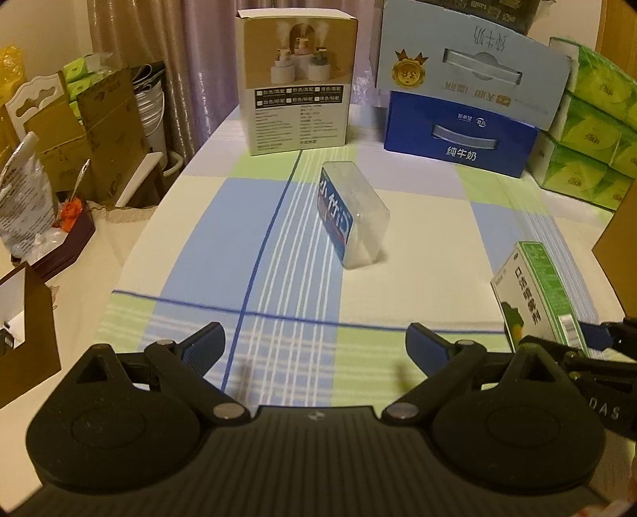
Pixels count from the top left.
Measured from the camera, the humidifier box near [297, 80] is 30.0cm away.
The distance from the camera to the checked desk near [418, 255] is 26.0cm.
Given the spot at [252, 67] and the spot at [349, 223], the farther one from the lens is the spot at [252, 67].
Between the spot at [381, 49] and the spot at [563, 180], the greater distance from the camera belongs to the spot at [563, 180].
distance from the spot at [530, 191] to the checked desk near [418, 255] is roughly 25.9cm
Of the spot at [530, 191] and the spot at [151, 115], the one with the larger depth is the spot at [151, 115].
